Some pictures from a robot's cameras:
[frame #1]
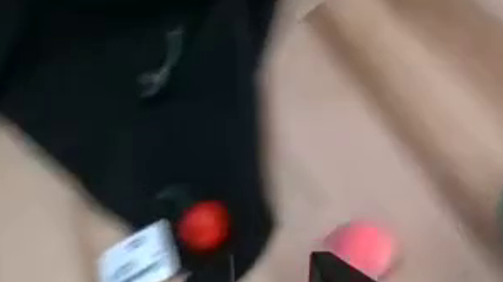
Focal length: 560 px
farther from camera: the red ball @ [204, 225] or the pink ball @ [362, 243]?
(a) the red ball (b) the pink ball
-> (a) the red ball
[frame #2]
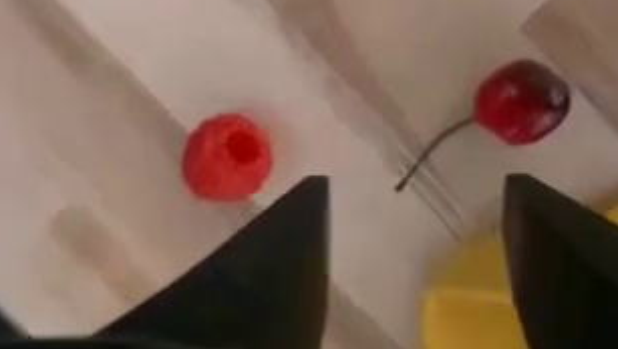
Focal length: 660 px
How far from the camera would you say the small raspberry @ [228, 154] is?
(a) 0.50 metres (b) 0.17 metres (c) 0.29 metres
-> (b) 0.17 metres
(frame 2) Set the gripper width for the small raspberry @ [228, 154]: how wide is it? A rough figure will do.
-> 0.02 metres
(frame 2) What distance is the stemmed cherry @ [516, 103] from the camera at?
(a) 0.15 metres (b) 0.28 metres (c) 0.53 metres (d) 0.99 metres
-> (a) 0.15 metres
